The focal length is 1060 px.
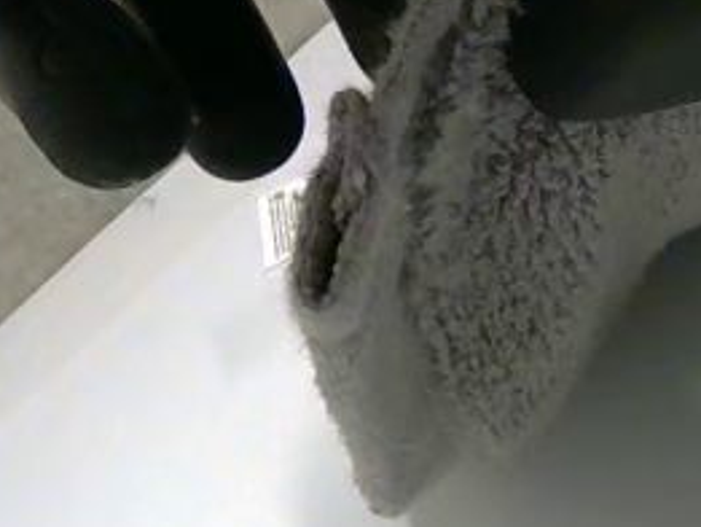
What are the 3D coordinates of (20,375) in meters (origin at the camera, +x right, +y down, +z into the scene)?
(-0.176, 0.059, 0.579)

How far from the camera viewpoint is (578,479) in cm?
23.5

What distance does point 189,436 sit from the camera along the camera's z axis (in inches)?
15.35

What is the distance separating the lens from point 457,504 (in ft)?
0.851

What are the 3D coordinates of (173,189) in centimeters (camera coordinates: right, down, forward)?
(-10.6, -4.5, 64.1)

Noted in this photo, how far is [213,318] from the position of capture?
1.479 ft

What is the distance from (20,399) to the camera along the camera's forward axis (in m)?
0.549

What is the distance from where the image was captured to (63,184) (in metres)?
0.674

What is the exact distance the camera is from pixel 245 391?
38.5cm

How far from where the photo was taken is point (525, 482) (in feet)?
0.812

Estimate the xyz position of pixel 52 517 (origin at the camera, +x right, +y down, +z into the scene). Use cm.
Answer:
(-11.4, 9.7, 42.1)

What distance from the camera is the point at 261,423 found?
0.360m
